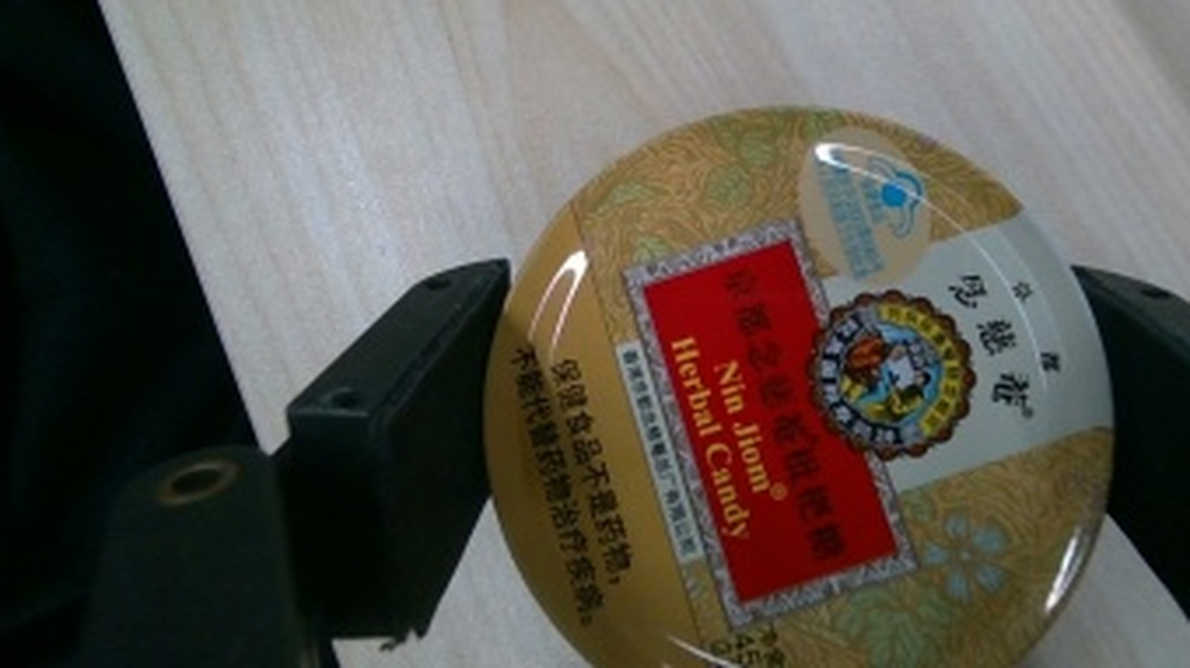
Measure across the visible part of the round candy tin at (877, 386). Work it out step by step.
Actual span ≈ 6.6 cm
Edges: (488, 386), (1107, 386)
Span in pixels = 1107 − 488 = 619 px
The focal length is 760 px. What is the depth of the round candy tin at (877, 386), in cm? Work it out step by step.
Distance from the camera = focal length × actual span ÷ span in pixels = 760 × 6.6 ÷ 619 = 8.1 cm
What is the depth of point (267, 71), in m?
0.13
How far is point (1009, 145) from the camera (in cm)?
12.6
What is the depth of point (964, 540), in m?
0.08
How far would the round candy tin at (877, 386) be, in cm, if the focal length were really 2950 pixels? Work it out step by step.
Distance from the camera = focal length × actual span ÷ span in pixels = 2950 × 6.6 ÷ 619 = 31.5 cm
